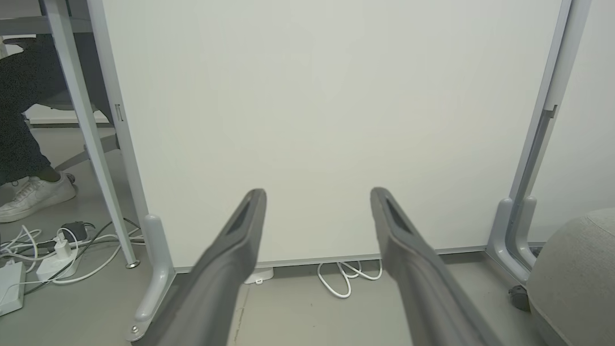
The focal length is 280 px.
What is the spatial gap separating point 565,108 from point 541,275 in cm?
43.9

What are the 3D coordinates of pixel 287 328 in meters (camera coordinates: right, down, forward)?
(-0.049, 0.381, 0.674)

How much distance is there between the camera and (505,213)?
0.772 meters

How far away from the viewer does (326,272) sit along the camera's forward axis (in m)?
0.847

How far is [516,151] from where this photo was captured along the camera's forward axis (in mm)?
701

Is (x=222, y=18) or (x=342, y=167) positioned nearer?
(x=222, y=18)

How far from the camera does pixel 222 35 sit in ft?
1.866

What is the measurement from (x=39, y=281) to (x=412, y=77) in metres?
1.181

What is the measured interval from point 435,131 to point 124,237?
959 mm

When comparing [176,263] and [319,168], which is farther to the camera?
[176,263]

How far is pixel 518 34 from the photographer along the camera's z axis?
58.9 cm

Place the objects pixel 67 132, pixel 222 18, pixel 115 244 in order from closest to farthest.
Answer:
pixel 222 18 → pixel 115 244 → pixel 67 132

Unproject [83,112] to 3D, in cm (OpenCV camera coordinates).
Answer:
(-58.6, -16.0, 75.0)

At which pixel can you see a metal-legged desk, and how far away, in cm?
(86, 129), 77.5 cm

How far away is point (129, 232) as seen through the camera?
3.615ft

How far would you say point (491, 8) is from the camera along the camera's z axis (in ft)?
1.862

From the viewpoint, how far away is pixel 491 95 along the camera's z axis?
64.0 cm

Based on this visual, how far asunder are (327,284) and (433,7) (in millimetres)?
743
